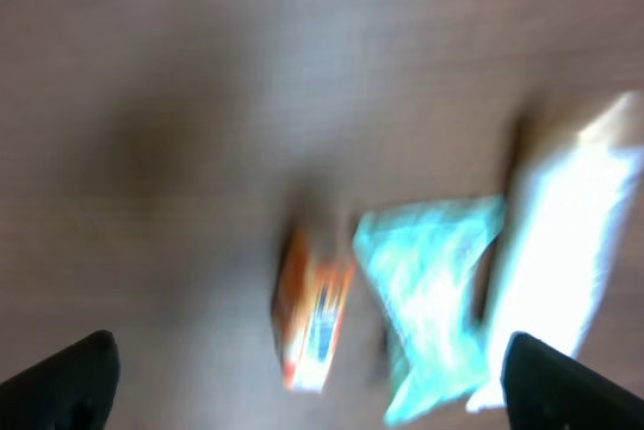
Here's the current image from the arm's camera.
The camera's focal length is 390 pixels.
How far must the jaws travel forward to reach the level of the mint-green pouch near 420,243?
A) 111 mm B) 217 mm C) 29 mm D) 57 mm
Answer: A
What's the left-right separation from the fingertips to the mint-green pouch near 420,243?
A) right by 63 mm B) left by 63 mm
Answer: A
